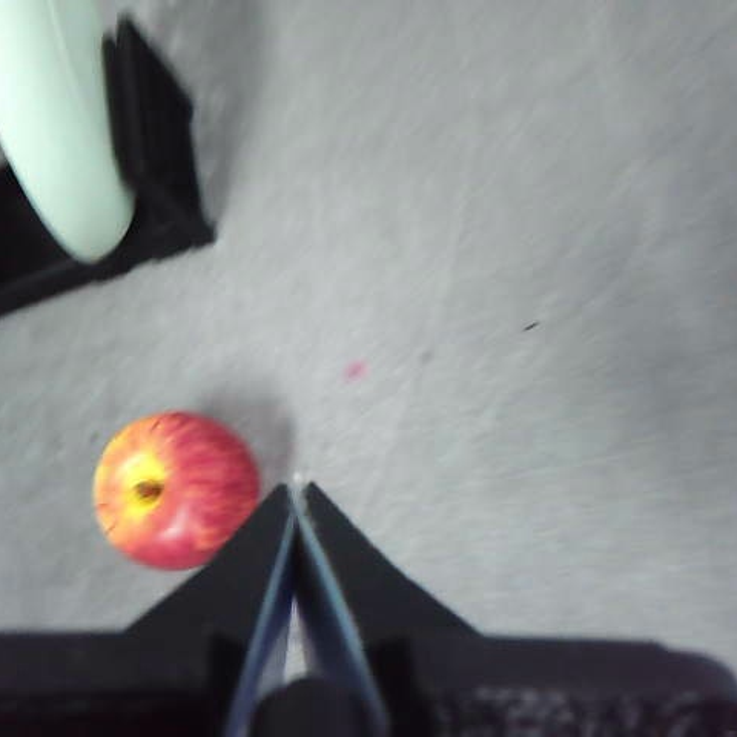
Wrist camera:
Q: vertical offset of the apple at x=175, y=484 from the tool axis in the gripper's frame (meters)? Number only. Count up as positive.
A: -0.084
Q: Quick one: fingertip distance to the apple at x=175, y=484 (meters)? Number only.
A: 0.177
